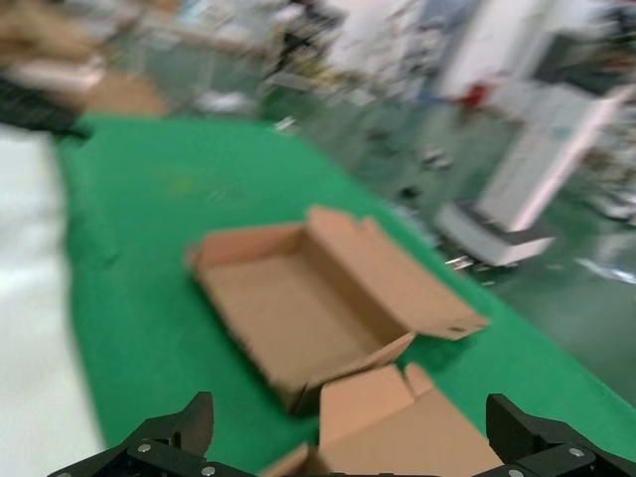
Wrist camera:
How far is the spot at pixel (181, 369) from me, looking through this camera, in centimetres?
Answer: 40.8cm.
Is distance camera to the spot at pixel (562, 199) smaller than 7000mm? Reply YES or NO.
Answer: YES
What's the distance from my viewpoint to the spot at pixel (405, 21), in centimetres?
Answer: The spot at pixel (405, 21) sits about 514.1cm away.
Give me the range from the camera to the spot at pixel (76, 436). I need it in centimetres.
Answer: Maybe 32.8cm.
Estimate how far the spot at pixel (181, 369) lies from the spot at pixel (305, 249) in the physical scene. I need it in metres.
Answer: That's roughly 0.282m.
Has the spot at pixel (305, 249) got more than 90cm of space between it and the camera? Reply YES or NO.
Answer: NO
